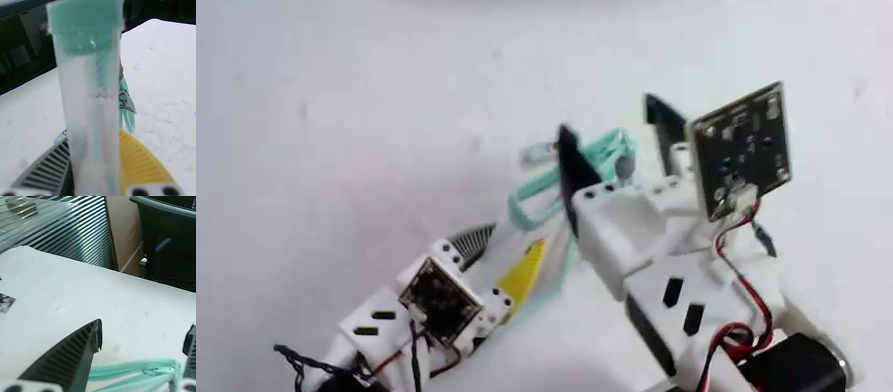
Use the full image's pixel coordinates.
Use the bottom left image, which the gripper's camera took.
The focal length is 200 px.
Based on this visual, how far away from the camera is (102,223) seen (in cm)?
126.1

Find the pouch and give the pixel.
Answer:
(142,369)

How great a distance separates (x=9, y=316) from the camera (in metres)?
0.559

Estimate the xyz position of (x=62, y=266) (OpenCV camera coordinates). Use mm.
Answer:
(-117, -91, 697)

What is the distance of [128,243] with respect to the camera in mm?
1465

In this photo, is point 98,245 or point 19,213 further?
point 98,245

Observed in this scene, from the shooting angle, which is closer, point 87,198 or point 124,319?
point 124,319

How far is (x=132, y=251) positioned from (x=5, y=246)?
98.8 centimetres

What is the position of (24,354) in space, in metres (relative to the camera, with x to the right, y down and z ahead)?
(-0.160, 0.133, 0.468)

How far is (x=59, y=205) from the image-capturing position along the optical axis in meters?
0.974

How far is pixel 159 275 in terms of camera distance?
2.532 ft

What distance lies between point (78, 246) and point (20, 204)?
1.314ft

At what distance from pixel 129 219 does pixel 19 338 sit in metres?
1.139

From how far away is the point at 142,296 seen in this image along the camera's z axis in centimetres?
55.1

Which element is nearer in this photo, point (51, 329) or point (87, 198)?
point (51, 329)

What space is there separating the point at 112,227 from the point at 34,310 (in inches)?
32.79

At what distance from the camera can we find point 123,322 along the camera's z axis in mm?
496

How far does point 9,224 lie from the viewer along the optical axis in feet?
2.668
